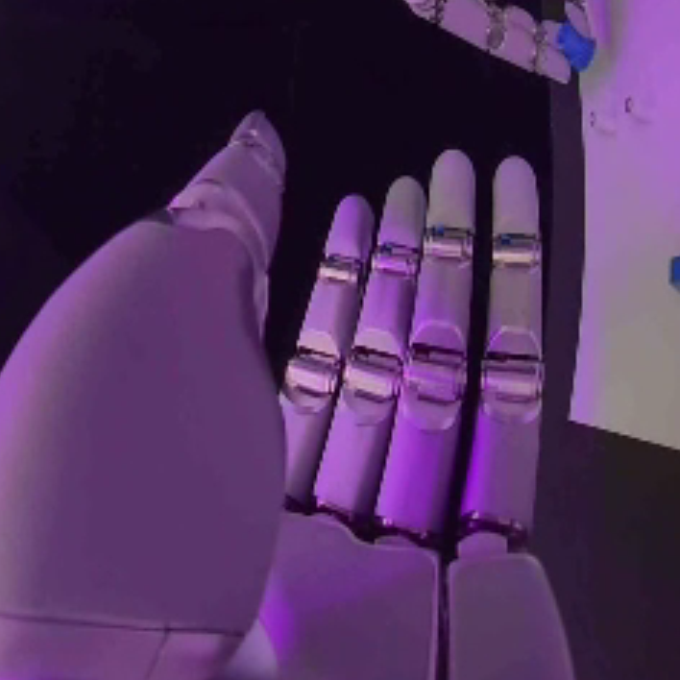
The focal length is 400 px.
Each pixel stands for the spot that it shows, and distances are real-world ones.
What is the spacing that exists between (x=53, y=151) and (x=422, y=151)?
2.595 feet

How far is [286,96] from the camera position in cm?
69.9

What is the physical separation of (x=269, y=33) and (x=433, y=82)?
0.342 meters

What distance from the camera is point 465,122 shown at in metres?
0.702

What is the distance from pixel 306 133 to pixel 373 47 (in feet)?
0.675

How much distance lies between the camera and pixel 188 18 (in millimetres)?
699

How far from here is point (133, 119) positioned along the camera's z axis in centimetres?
68.7

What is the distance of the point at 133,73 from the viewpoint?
689 mm

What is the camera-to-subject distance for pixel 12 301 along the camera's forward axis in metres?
0.663

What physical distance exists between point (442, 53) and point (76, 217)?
0.806m

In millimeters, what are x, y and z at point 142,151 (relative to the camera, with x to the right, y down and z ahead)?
(-388, -305, 685)

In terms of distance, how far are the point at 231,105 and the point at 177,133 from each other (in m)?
0.120

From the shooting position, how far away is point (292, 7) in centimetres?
70.7

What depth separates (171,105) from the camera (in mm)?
690

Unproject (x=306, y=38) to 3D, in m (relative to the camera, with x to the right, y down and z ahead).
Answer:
(-0.045, -0.482, 0.704)

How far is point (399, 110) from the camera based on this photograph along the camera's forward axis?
702mm

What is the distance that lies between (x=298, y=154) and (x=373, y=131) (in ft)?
0.476

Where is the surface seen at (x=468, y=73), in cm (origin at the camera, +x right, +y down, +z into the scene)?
(27.5, -40.5, 70.7)
